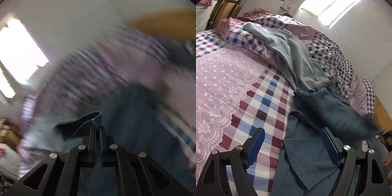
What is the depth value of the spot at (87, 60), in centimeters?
68.2 cm
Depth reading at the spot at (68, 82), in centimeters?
62.2 cm
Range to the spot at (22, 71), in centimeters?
89.2 cm
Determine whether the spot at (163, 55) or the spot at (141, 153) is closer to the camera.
the spot at (141, 153)
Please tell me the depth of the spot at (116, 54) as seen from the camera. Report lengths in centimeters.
57.4 cm
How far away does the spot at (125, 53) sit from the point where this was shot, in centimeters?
53.1 cm
